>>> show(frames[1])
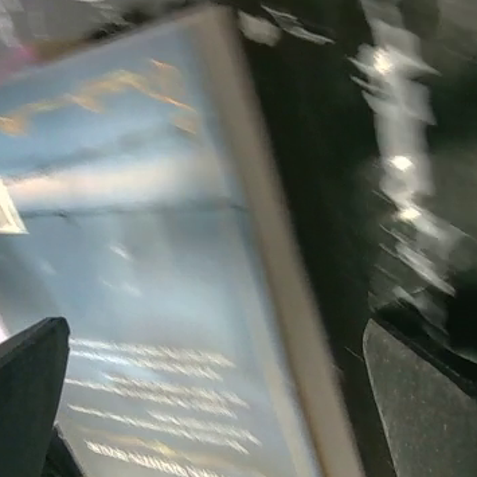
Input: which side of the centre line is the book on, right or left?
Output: left
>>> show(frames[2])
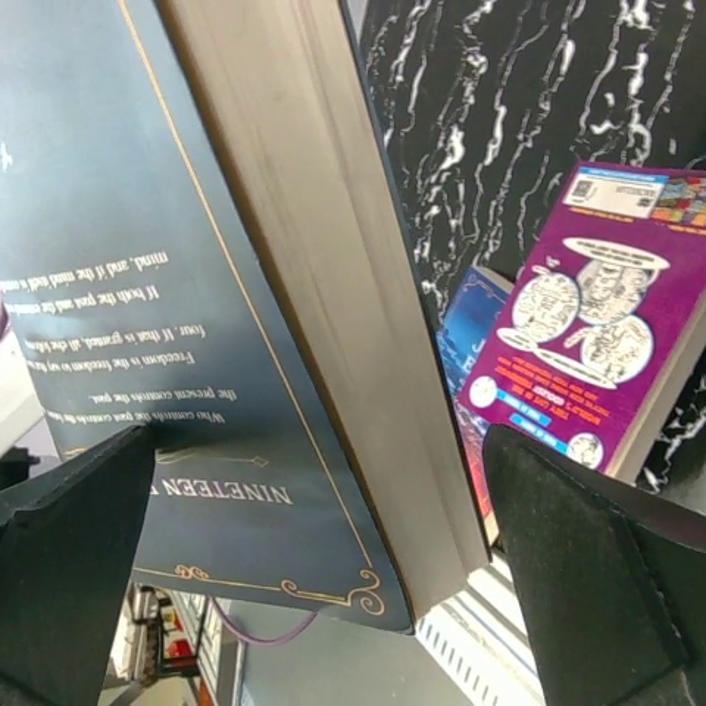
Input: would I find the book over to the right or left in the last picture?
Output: right
